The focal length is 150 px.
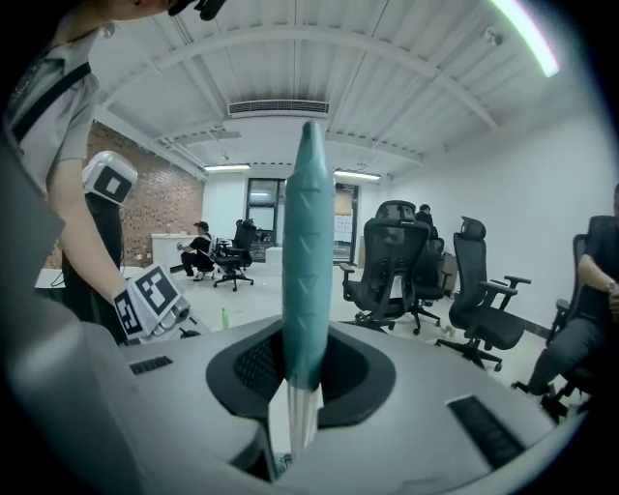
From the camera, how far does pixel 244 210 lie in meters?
4.09

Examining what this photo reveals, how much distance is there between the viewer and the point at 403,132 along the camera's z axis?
6.455ft

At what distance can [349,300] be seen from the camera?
113.1 cm

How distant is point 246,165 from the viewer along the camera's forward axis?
120.37 inches

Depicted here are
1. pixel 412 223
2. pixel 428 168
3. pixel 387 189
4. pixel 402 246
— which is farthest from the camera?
pixel 387 189

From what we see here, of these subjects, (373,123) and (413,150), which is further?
(413,150)

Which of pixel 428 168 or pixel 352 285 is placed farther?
pixel 428 168

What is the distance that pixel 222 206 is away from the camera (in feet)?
12.95

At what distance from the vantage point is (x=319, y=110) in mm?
1516

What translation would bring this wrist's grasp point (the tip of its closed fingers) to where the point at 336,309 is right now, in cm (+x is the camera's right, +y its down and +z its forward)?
(39.0, 73.6, 160.3)

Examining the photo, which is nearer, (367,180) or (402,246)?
(402,246)

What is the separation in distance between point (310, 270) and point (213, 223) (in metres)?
4.79

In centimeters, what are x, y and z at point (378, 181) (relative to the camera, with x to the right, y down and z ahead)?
(220.9, -194.8, 393.5)

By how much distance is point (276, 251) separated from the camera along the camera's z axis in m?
3.05

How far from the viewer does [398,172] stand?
11.011 ft

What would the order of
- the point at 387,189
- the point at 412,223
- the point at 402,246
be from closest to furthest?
the point at 412,223 → the point at 402,246 → the point at 387,189

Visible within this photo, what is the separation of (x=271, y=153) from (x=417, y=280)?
12.483 feet

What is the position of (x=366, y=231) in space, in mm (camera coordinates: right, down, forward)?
(392, -93, 900)

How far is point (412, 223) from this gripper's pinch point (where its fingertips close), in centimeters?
99.9

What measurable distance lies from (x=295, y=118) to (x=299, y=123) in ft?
0.43

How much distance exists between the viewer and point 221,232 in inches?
156.60

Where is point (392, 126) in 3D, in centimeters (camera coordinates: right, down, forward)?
(143.6, -197.9, 180.8)

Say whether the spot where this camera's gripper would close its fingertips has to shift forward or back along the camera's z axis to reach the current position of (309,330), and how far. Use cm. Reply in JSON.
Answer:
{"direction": "back", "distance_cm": 3.5}

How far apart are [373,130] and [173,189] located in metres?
4.42

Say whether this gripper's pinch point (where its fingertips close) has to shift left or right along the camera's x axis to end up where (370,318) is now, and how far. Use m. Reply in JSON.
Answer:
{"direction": "right", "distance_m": 0.594}

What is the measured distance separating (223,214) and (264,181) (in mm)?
1568

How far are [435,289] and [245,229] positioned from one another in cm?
276.6
